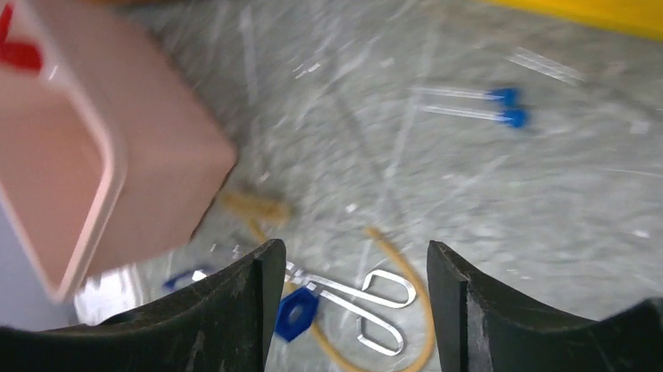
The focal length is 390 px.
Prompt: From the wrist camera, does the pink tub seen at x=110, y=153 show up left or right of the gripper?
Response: Left, judging by the image.

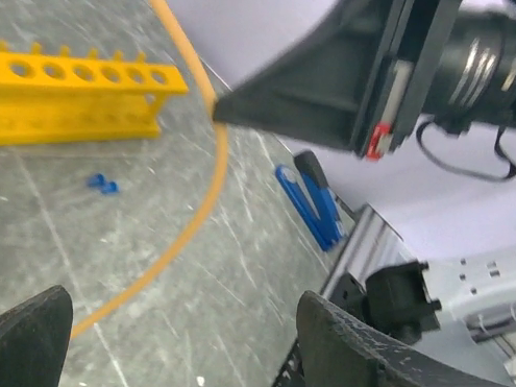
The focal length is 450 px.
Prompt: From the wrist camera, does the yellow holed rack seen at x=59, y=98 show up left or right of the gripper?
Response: Left, judging by the image.

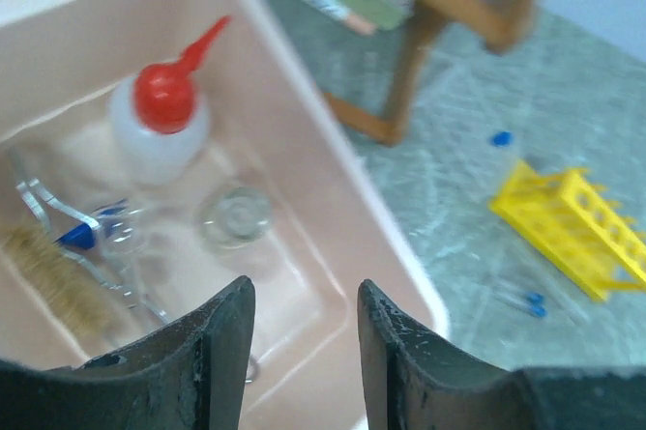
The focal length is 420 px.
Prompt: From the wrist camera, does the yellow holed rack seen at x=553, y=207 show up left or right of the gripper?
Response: Right, judging by the image.

